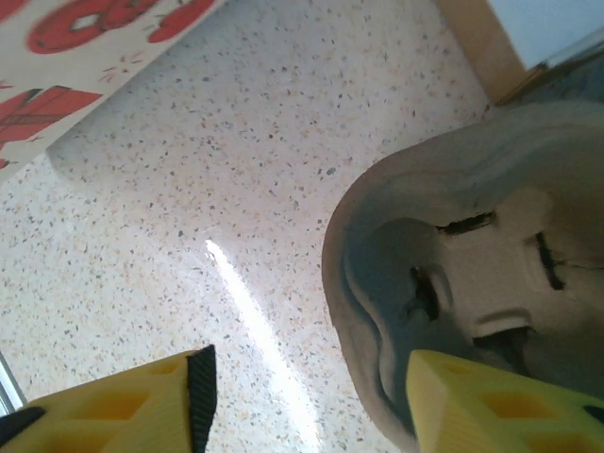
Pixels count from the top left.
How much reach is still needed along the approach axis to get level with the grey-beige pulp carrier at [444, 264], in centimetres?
6.0
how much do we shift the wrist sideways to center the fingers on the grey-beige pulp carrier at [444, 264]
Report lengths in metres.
0.055 to the right
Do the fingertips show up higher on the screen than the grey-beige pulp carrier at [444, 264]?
no
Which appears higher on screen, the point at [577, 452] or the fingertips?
the fingertips
